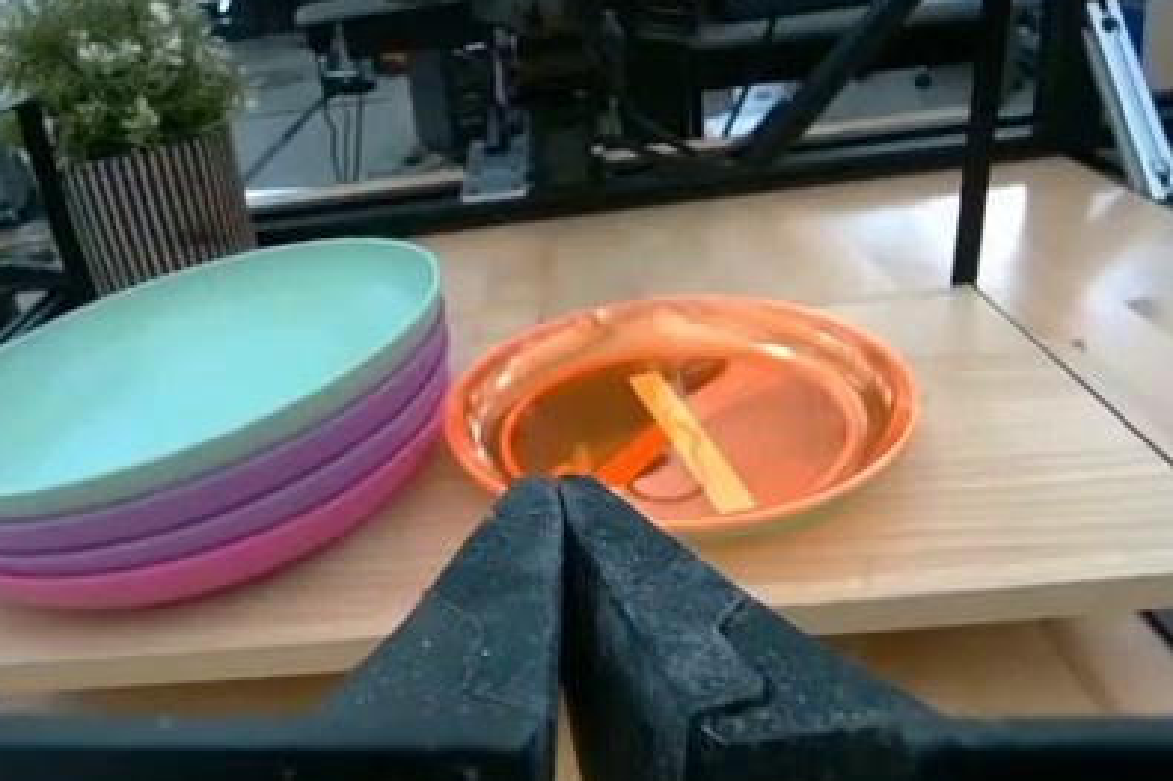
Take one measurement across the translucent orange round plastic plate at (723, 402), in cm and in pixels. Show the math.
Physical span ≈ 15.4 cm
Edge pixels: (449, 415), (913, 415)
Span in the image = 913 - 449 = 464 px
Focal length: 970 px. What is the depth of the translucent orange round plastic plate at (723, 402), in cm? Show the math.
Depth = focal length · physical span / span in the image = 970 · 15.4 / 464 = 32.2 cm
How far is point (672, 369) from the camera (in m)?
0.376
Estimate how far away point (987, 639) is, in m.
0.293
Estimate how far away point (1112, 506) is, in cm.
27.2
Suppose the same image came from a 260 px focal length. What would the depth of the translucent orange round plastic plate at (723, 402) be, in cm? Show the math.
Depth = focal length · physical span / span in the image = 260 · 15.4 / 464 = 8.6 cm
